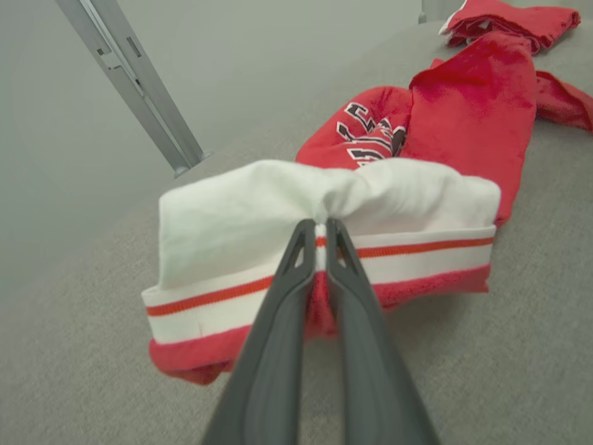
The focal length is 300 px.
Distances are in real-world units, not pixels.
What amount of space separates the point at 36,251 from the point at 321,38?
2.705 ft

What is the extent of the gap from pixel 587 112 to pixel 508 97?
8.0cm

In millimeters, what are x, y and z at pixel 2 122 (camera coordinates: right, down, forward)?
(-478, -162, 483)

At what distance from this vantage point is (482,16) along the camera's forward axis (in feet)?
1.209

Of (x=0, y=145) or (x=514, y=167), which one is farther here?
(x=0, y=145)

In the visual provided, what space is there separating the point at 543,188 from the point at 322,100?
29.9cm

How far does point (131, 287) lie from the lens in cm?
26.9

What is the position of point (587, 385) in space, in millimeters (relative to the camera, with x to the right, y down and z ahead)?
(153, 86, 147)

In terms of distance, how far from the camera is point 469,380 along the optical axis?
0.160 m

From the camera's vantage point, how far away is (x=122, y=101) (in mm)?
579

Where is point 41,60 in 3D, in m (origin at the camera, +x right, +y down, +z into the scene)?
(-0.417, -0.265, 0.483)

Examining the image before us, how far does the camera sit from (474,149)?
8.97 inches

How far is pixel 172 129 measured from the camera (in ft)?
2.155

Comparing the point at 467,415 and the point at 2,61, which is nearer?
the point at 467,415

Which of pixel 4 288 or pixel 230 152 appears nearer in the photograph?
pixel 230 152

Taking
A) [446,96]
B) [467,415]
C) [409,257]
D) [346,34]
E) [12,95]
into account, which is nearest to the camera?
[409,257]

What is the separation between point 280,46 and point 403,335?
75.9 cm

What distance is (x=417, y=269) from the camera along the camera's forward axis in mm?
121

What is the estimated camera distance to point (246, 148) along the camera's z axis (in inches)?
15.54

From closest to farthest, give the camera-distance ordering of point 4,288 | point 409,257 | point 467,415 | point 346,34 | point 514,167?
point 409,257
point 467,415
point 514,167
point 4,288
point 346,34

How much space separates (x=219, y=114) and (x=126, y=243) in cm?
47.4

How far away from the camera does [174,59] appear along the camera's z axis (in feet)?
1.970

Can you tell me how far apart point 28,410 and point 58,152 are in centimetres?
48.6
